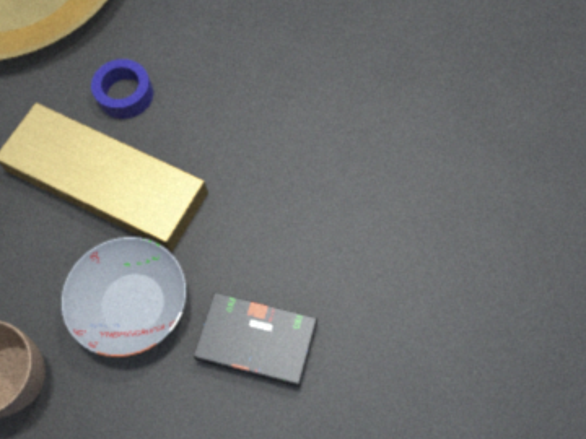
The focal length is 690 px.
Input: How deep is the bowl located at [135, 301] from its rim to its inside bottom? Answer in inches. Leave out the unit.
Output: 1.0
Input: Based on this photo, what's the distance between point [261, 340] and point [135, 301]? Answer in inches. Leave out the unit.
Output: 4.1
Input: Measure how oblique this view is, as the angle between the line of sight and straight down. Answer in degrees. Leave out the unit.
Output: 22
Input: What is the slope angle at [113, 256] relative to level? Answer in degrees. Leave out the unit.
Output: 51
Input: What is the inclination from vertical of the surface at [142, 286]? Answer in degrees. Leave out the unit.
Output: 90
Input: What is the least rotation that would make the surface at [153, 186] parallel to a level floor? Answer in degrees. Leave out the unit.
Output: 0
